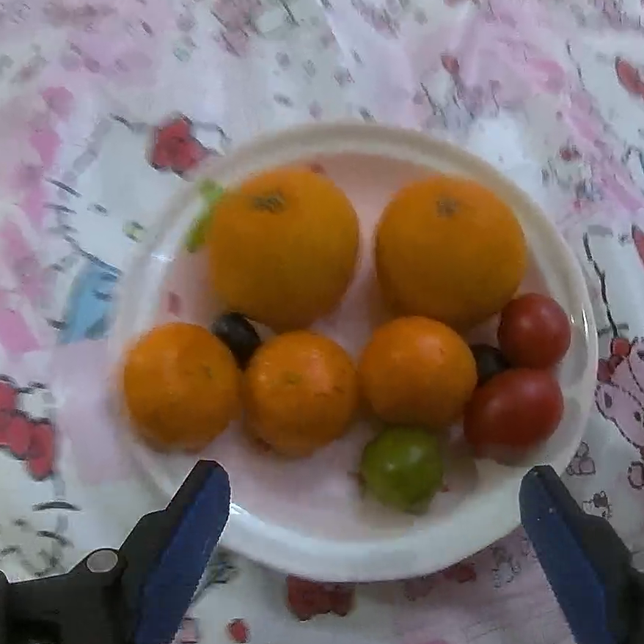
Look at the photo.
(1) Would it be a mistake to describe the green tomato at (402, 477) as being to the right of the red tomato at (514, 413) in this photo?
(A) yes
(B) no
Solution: A
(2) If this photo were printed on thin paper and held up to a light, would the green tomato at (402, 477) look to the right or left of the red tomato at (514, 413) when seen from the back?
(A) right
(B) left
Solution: A
